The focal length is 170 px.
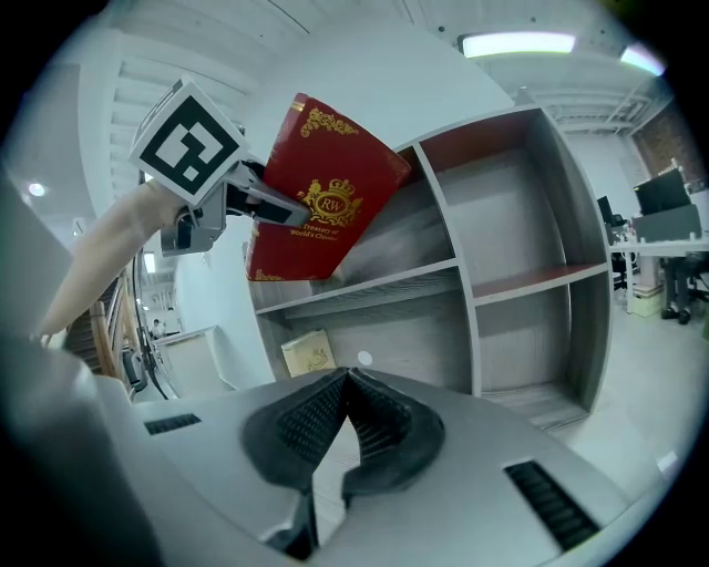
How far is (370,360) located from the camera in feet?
1.565

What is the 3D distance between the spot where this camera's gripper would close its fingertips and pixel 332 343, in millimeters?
467

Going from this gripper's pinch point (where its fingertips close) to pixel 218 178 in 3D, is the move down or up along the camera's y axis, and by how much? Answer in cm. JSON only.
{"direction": "up", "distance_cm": 13.0}

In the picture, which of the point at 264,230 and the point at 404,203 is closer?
the point at 264,230

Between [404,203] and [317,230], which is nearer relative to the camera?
[317,230]

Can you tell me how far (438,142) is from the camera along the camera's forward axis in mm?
217

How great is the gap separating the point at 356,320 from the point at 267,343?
336 millimetres

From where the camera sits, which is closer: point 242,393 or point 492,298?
point 242,393

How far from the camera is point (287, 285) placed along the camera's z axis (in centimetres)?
60.8

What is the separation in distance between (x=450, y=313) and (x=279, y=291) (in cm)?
58.4

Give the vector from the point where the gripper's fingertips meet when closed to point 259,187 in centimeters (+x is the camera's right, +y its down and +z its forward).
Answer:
(-8.1, -14.2, 2.4)

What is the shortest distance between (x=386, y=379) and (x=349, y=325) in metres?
0.413

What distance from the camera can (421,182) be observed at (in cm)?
33.5

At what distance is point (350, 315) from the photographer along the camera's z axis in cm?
48.9

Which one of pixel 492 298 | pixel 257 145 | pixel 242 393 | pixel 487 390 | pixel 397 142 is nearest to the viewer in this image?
pixel 242 393

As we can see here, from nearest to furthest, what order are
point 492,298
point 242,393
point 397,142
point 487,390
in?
point 242,393 → point 492,298 → point 487,390 → point 397,142

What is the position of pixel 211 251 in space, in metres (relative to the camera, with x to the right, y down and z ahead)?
(-1.122, -0.246, 1.060)

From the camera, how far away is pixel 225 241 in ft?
2.936

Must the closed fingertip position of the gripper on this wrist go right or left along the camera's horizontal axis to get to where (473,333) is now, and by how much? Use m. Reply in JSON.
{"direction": "right", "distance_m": 0.185}

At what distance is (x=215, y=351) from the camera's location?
1.351 m

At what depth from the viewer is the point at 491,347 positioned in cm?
30.6

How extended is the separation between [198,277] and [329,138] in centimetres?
195.9

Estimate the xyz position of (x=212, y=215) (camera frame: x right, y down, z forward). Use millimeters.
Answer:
(-121, -58, 111)

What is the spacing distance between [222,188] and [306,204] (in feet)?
0.348

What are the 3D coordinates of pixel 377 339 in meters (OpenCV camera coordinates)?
(0.063, 0.158, 0.456)

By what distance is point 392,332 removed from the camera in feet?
1.406

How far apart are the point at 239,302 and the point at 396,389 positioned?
1041 millimetres
